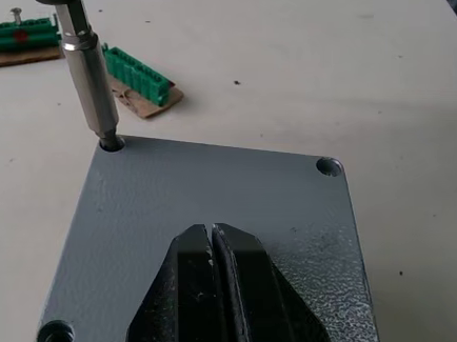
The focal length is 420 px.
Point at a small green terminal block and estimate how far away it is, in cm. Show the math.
Pixel: (153, 85)
Edges: (127, 85), (142, 63)
Size in the image = √((142 − 127)² + (85 − 63)²) = 27 px
Actual size ≈ 1.4 cm
Distance from the camera = focal length × actual size ÷ size in the image = 420 × 1.4 ÷ 27 = 21.8 cm
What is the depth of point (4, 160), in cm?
19.9
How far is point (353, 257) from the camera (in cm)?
10.7
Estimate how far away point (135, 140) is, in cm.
13.3
